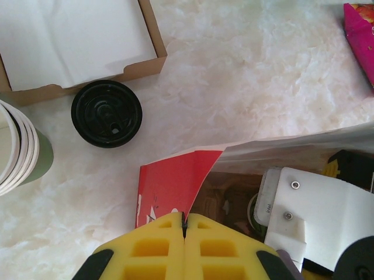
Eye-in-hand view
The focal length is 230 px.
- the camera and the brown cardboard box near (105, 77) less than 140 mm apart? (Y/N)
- N
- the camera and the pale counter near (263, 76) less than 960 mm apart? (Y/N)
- Y
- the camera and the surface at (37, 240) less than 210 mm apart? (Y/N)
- N
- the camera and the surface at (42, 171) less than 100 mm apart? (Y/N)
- N
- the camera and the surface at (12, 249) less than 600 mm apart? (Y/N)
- Y
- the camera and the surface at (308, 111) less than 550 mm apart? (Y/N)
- Y
